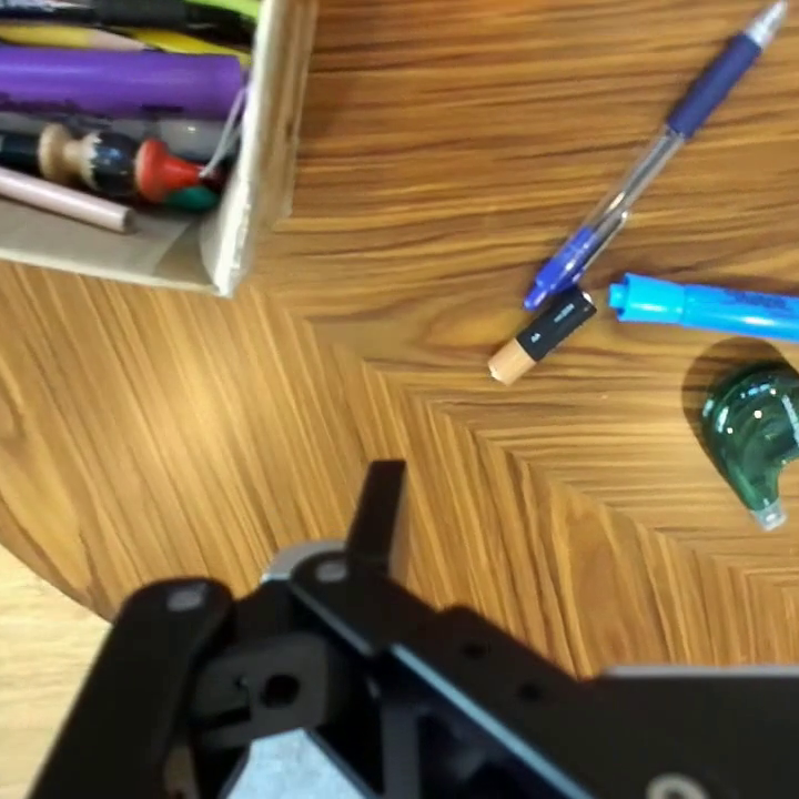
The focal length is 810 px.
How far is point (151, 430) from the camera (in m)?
0.344
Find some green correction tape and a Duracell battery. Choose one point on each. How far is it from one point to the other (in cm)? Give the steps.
Green correction tape: pixel (764, 412), depth ≈ 34.6 cm
Duracell battery: pixel (566, 312), depth ≈ 33.2 cm
Offset in the image plane ≈ 9.5 cm
Depth offset = 34.6 - 33.2 = 1.4 cm
Total distance = sqrt(offset in the image plane^2 + depth offset^2) = sqrt(9.5^2 + 1.4^2) = 9.6 cm
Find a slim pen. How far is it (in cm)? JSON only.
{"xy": [586, 242], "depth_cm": 32.6}
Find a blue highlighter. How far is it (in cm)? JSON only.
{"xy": [650, 301], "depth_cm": 32.7}
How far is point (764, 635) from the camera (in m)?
0.421
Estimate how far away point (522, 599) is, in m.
0.400
